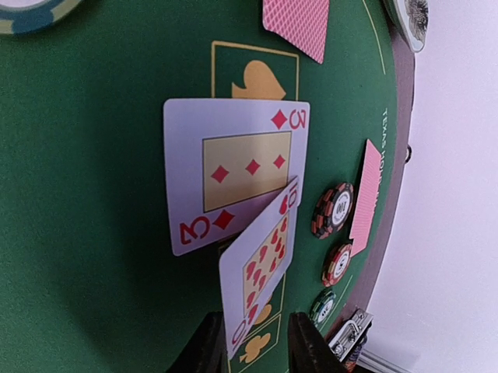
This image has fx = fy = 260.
Up/down (gripper camera) from the gripper axis to the card at (234, 151): up
the card at (234, 151) distance from viewpoint: 11 cm
side shift to align with the card at (234, 151): left 1 cm
